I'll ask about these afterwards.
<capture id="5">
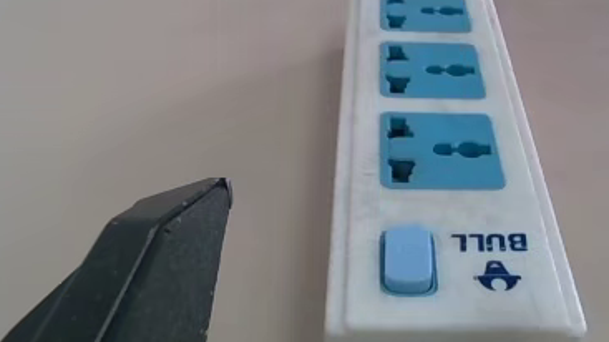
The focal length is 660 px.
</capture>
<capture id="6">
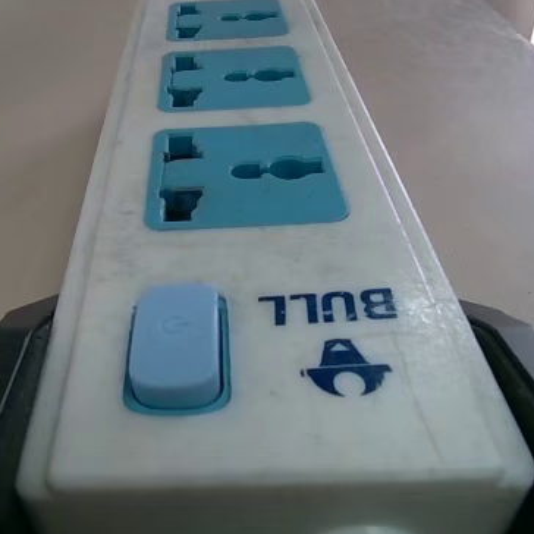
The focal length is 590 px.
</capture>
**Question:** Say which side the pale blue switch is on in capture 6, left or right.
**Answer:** Left

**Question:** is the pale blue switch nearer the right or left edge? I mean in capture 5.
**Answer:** Right

